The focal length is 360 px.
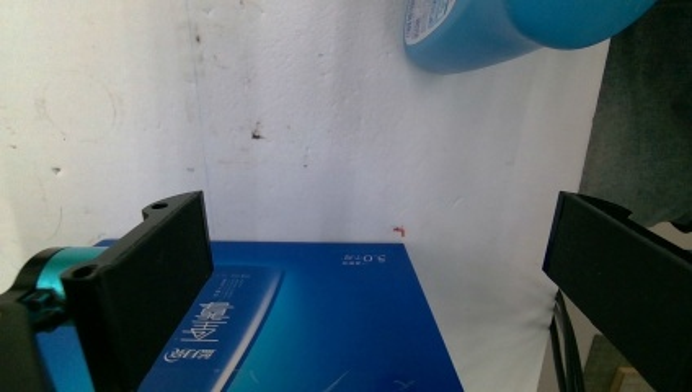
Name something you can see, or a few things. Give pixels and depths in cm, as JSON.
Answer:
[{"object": "bottle", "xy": [490, 28], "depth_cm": 12.2}]

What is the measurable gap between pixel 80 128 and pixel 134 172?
47mm

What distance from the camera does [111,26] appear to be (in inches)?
9.42

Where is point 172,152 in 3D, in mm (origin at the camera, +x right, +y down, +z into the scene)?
(-131, -33, 265)

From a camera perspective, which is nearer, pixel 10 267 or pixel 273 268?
pixel 273 268

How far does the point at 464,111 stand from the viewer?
0.264 m

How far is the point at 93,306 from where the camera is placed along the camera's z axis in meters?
0.060

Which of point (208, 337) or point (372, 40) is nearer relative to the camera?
point (208, 337)

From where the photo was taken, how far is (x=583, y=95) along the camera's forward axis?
26.4 centimetres

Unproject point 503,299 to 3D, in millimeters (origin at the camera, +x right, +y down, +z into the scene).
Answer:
(139, 92, 313)

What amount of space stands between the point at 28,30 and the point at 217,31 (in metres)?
0.126

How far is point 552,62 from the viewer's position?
0.256 metres

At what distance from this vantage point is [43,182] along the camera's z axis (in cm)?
26.7

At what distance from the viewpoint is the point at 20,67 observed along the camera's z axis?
0.245 m

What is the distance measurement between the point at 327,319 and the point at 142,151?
187 mm

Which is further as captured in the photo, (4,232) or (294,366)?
(4,232)

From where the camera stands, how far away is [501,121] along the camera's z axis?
0.267 meters

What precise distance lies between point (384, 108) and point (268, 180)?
103mm
